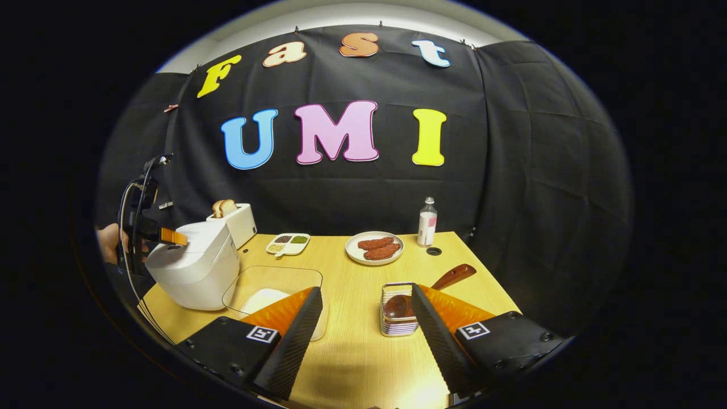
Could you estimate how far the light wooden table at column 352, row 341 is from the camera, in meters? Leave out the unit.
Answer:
0.268
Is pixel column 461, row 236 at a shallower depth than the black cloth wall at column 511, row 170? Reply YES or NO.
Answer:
NO.
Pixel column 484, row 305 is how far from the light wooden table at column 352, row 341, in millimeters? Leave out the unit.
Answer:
317
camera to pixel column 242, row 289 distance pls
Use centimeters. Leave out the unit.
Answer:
35.9
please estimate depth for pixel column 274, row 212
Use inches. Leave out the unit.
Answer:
30.8
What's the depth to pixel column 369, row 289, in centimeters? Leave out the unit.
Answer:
42.8
